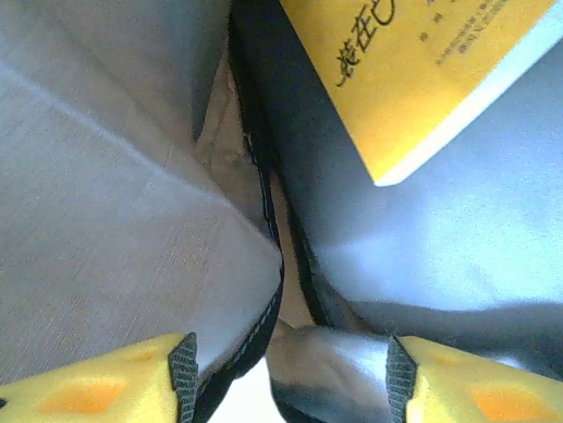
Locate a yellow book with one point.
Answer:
(430, 39)

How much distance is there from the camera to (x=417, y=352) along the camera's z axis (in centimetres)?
8.2

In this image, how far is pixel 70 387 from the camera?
0.234 ft

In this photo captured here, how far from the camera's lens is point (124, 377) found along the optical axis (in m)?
0.072

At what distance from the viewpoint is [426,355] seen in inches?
3.14

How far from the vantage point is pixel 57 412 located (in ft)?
0.209

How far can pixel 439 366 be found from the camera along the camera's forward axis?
0.248 ft

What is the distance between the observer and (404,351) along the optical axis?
0.084 m

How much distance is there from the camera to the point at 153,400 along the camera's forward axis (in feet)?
0.229
